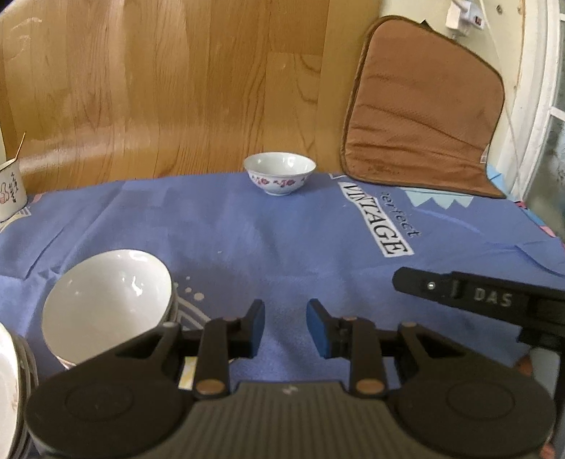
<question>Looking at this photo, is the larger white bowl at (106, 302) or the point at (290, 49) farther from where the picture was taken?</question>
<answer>the point at (290, 49)</answer>
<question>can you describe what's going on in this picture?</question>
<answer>a gripper with black fingers is reaching over a table covered with a blue cloth that has some lettering on it. there are white bowls and other dishes on the left, a small patterned bowl towards the back, and a brown cushion leaning at the back right. behind the table is a wooden panel.</answer>
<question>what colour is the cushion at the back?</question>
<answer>brown</answer>
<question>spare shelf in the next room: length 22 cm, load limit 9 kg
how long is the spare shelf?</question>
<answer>22 cm</answer>
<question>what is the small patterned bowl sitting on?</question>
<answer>the small patterned bowl is on the blue cloth.</answer>
